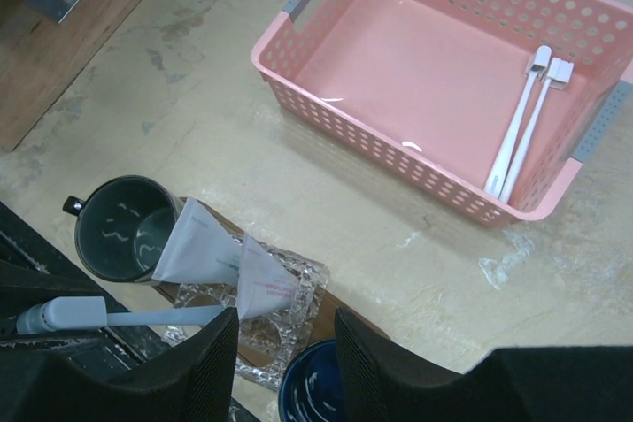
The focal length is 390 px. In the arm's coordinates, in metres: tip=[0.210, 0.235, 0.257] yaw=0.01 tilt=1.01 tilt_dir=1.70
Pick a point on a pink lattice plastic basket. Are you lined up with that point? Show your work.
Pink lattice plastic basket: at (397, 71)
Where the gripper would land if lowered straight down: (332, 318)
Gap right in the image ≈ 0.082 m
Gap up in the image ≈ 0.267 m
Image right, in the arm's axes = (cos(yaw), sin(yaw)) = (cos(0.01), sin(0.01)) = (1.000, 0.010)
Image up, in the arm's axes = (-sin(yaw), cos(yaw)) = (-0.010, 1.000)
Move = gap right * image right + gap up * image up = 0.082 * (1.000, 0.010) + 0.267 * (-0.010, 1.000) = (0.079, 0.268) m
Goal = tip + move = (0.210, 0.235) + (0.079, 0.268) = (0.289, 0.503) m
Distance to move = sqrt(0.079^2 + 0.268^2) = 0.279 m
Lined up (within 0.02 m)? 0.279 >= 0.02, so no
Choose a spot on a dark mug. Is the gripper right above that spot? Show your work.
Dark mug: at (127, 212)
Where the gripper would land if lowered straight down: (332, 318)
Gap right in the image ≈ -0.187 m
Gap up in the image ≈ 0.098 m
Image right, in the arm's axes = (cos(yaw), sin(yaw)) = (cos(0.01), sin(0.01)) = (1.000, 0.010)
Image up, in the arm's axes = (-sin(yaw), cos(yaw)) = (-0.010, 1.000)
Move = gap right * image right + gap up * image up = -0.187 * (1.000, 0.010) + 0.098 * (-0.010, 1.000) = (-0.188, 0.096) m
Goal = tip + move = (0.210, 0.235) + (-0.188, 0.096) = (0.022, 0.331) m
Distance to move = sqrt((-0.188)^2 + 0.096^2) = 0.211 m
Lined up (within 0.02 m)? 0.211 >= 0.02, so no
